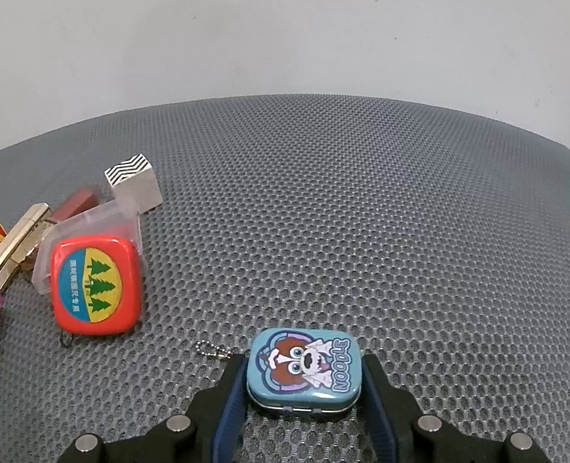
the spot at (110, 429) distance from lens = 4.2 inches
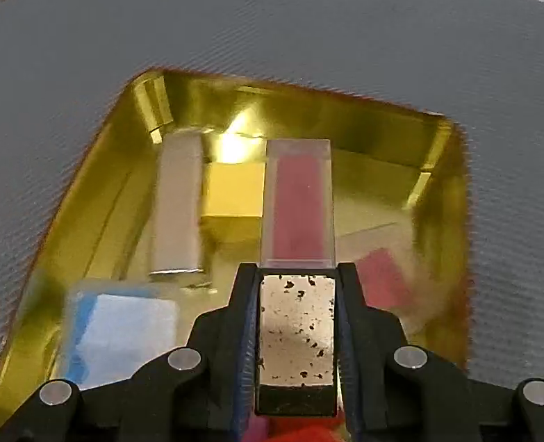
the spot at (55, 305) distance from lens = 7.8 inches
